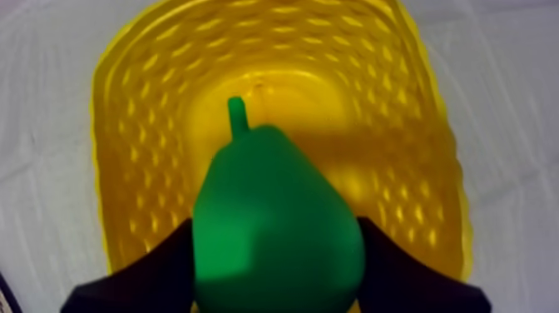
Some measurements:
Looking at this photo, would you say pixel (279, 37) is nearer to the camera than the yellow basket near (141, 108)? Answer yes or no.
No
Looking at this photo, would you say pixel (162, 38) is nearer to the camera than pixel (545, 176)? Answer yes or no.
Yes
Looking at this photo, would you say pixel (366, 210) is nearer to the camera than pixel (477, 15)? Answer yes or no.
Yes
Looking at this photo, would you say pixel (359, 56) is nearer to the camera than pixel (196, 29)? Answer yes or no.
No
